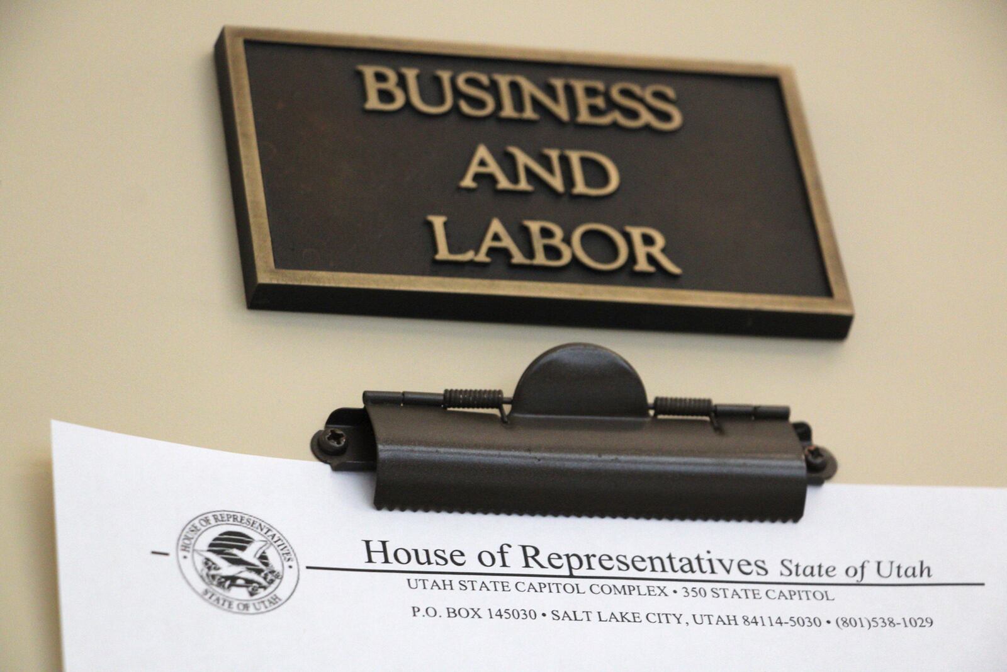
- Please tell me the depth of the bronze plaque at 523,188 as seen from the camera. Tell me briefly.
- Approximately 16.0 inches.
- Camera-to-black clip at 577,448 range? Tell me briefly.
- 14.1 inches.
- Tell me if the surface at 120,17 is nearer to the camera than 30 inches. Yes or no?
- Yes.
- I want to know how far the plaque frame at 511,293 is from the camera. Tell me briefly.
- The plaque frame at 511,293 sits about 15.4 inches away.
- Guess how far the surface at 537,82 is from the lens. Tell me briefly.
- The camera is 17.0 inches from the surface at 537,82.
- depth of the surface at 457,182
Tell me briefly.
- 15.9 inches from the camera.
